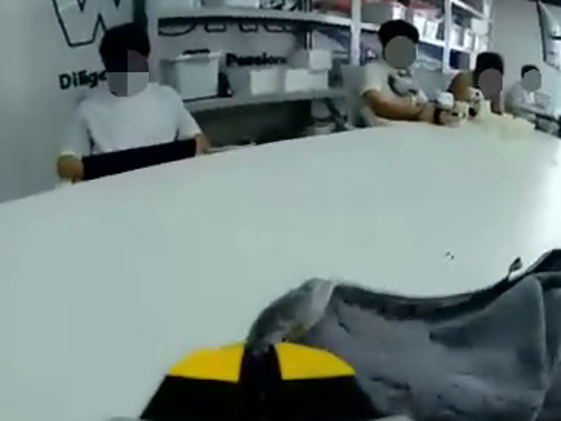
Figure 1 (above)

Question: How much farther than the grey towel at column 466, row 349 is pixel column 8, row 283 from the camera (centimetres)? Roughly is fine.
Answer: 10 cm.

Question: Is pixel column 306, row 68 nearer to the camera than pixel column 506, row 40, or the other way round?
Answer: Pixel column 306, row 68.

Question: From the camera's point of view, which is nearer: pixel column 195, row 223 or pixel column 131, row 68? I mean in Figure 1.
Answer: Pixel column 195, row 223.

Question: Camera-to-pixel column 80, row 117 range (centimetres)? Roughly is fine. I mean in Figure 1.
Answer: 114 cm.

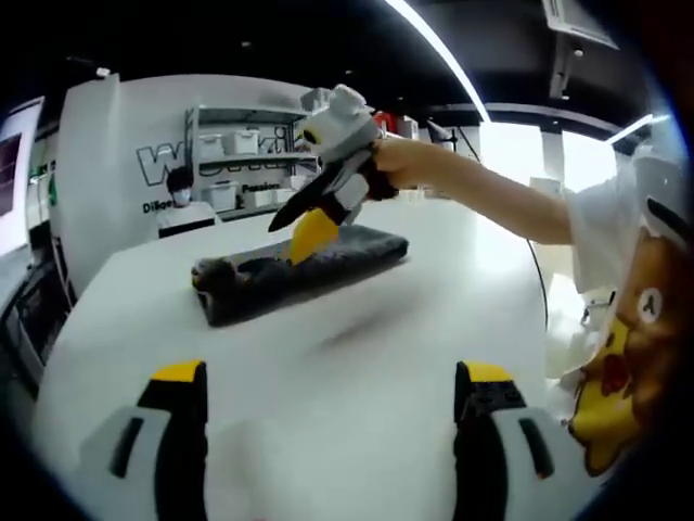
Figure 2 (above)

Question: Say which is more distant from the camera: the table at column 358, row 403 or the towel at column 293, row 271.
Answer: The towel.

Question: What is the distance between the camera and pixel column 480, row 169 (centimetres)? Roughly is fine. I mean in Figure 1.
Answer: 78 cm.

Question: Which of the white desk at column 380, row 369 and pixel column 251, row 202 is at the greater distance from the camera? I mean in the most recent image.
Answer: Pixel column 251, row 202.

